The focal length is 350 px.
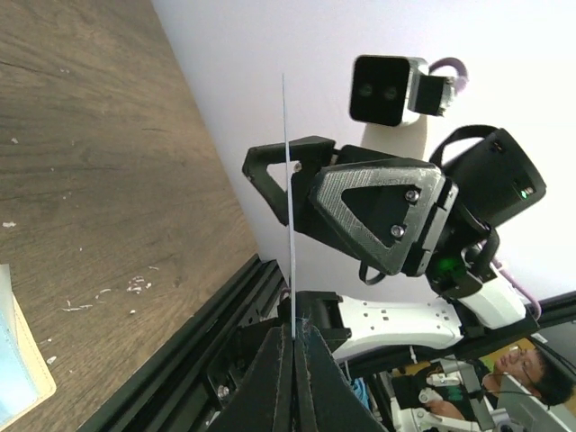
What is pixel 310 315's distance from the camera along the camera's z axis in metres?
0.426

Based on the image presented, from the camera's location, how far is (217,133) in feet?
2.494

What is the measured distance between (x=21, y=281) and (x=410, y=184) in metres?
0.276

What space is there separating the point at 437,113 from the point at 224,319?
393 mm

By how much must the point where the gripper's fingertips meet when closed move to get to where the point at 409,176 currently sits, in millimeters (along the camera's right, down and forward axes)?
(61, -57, 88)

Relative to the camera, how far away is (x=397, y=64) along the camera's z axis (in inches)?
8.32

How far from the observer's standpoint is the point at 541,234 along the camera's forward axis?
66.2 centimetres

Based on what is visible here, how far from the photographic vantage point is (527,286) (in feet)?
2.275

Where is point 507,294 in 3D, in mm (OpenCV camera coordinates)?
(256, 90, 415)

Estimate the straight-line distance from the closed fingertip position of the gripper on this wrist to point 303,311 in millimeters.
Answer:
341

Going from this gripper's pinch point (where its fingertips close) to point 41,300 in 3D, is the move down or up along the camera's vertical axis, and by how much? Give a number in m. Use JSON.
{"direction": "down", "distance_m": 0.026}

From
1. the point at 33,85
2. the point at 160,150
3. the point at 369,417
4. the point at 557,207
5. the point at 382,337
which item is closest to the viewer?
the point at 369,417

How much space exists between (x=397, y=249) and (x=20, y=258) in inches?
10.54

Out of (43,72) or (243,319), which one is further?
(243,319)

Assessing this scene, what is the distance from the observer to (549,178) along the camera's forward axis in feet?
2.108

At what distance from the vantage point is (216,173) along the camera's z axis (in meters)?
0.665

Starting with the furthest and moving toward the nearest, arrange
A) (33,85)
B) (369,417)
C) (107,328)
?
1. (33,85)
2. (107,328)
3. (369,417)

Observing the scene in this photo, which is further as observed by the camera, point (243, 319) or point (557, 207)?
point (557, 207)

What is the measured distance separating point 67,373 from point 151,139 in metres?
0.329

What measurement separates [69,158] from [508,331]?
56.2cm

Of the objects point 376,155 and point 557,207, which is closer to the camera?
point 376,155

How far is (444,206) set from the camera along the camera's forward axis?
206mm

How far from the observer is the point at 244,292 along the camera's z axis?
0.590 meters

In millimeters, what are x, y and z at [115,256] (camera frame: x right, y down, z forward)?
(-175, 37, 348)

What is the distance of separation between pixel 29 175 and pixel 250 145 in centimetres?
49.8

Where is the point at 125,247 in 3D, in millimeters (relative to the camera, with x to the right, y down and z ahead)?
(-173, 30, 366)

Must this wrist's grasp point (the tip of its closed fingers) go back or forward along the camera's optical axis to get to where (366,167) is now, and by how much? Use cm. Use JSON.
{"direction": "forward", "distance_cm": 7.5}
